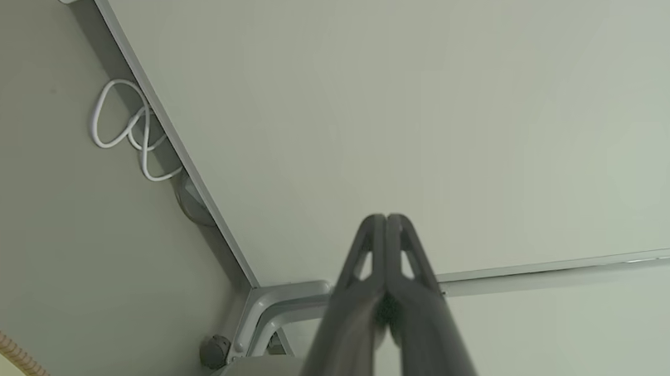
Of point x=129, y=182 and point x=56, y=292, which sits deeper in the scene?
Options: point x=129, y=182 | point x=56, y=292
point x=129, y=182
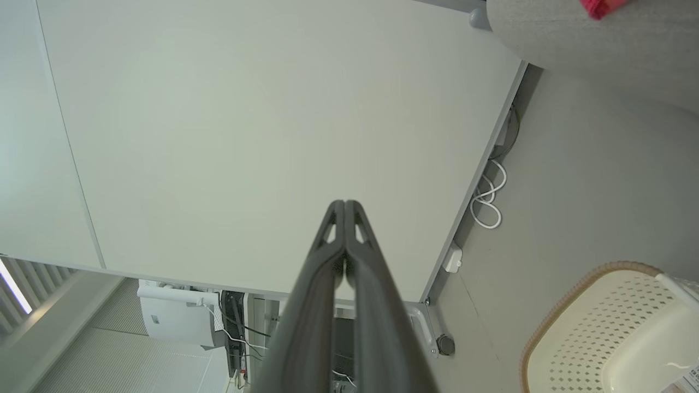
Of point x=542, y=219 and point x=477, y=236, which sits deeper in the scene?
Options: point x=477, y=236 | point x=542, y=219
point x=477, y=236
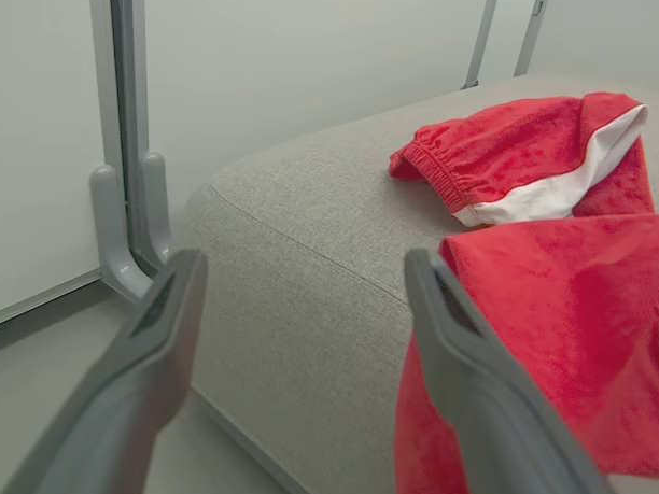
Of point x=250, y=325 and point x=171, y=36, which sits deeper in the scene?
Options: point x=250, y=325 | point x=171, y=36
point x=171, y=36
